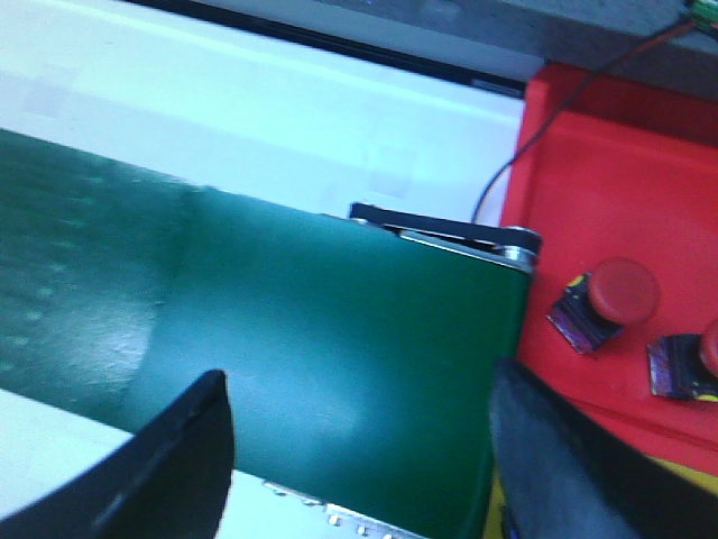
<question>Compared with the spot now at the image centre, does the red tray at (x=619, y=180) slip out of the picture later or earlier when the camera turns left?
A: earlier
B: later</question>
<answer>A</answer>
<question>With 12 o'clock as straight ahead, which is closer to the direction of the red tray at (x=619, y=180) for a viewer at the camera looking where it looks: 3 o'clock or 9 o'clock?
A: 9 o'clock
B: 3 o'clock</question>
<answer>B</answer>
